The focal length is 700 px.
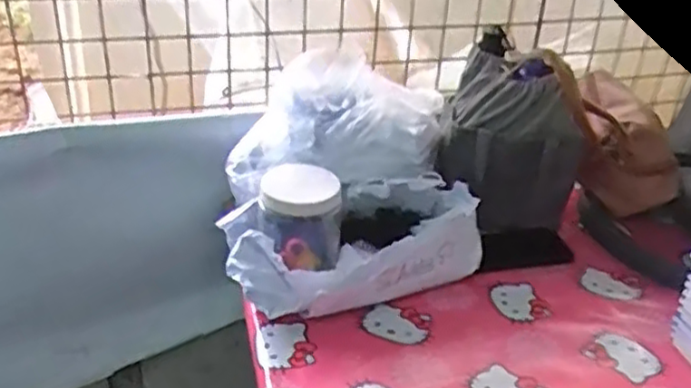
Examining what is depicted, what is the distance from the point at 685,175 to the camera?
42.50 inches

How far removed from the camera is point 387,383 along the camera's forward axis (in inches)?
30.79

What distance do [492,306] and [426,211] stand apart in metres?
0.159

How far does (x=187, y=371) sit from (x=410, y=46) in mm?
670

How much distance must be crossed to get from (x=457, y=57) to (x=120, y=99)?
0.518 metres

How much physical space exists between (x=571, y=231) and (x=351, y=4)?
47.7cm

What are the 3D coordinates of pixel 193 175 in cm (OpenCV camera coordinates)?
(-22.7, -2.8, 105.0)

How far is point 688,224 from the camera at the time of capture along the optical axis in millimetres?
1177

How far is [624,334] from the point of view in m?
0.883

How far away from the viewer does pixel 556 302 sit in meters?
0.935

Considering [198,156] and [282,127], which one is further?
[198,156]

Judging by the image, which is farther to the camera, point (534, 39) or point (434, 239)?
point (534, 39)

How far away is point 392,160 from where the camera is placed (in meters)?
0.927

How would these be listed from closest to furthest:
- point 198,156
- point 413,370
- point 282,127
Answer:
1. point 413,370
2. point 282,127
3. point 198,156

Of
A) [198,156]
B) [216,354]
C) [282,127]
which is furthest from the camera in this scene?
[216,354]

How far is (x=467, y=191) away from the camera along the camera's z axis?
93.0 cm

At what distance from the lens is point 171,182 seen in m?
1.040

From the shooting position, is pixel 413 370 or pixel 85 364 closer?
pixel 413 370

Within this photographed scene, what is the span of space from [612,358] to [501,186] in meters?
0.278

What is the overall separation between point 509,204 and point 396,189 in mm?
182

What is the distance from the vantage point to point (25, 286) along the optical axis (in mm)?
1002

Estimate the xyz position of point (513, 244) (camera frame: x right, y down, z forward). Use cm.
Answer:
(24.3, 7.3, 101.6)

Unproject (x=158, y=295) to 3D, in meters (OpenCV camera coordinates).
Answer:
(-0.296, 0.160, 1.112)
